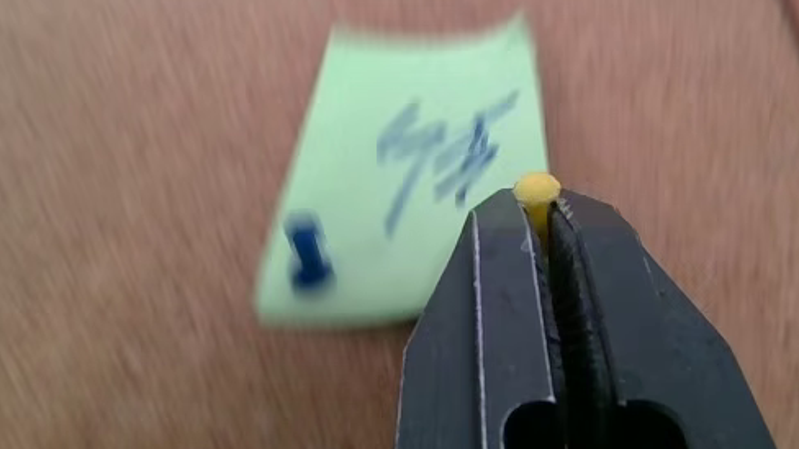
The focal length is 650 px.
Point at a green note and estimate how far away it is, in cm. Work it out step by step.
Position in the image: (419, 125)
Edges: (287, 181), (545, 165)
Size in the image = sqrt((545 - 287)^2 + (181 - 165)^2) = 258 px
Physical size ≈ 5.4 cm
Depth = focal length * physical size / size in the image = 650 * 5.4 / 258 = 13.6 cm
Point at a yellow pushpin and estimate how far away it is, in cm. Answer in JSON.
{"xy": [537, 190], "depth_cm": 9.5}
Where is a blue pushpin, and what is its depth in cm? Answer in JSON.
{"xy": [311, 272], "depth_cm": 11.6}
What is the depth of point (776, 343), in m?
0.106
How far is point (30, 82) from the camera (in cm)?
16.2
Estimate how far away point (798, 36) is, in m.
0.161
